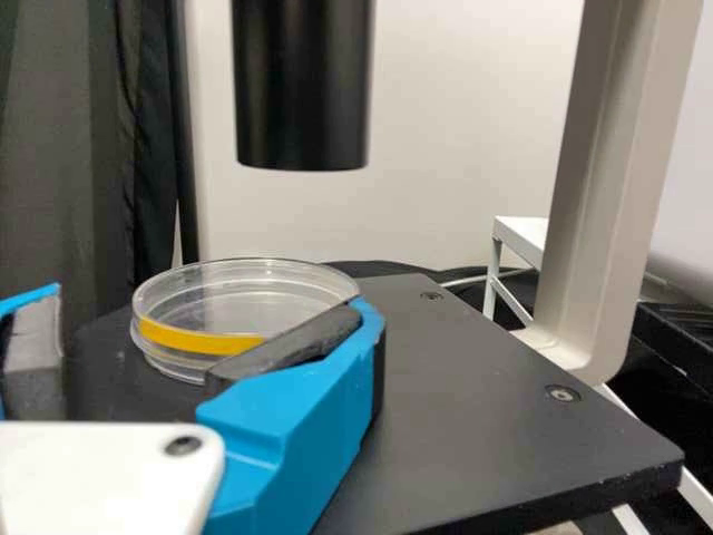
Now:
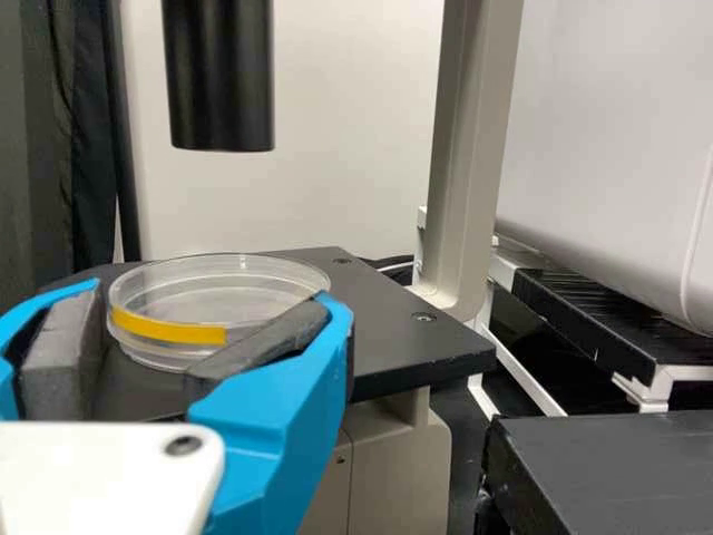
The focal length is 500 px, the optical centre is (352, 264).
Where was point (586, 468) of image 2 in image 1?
out of view
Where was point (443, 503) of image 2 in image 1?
out of view
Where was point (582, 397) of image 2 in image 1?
[704, 454]
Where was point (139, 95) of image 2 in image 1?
[202, 96]
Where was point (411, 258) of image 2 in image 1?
[484, 270]
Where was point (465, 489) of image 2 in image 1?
out of view
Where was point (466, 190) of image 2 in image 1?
[611, 216]
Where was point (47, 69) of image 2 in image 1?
[111, 70]
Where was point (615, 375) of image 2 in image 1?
out of view
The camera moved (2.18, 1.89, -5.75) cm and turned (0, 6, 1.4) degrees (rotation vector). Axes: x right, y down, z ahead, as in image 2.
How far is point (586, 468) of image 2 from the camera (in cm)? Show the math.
In image 1: out of view, so can't triangulate
Depth ≈ 17.6 cm
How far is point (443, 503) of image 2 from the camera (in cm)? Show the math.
In image 1: out of view, so can't triangulate
Depth ≈ 27.8 cm
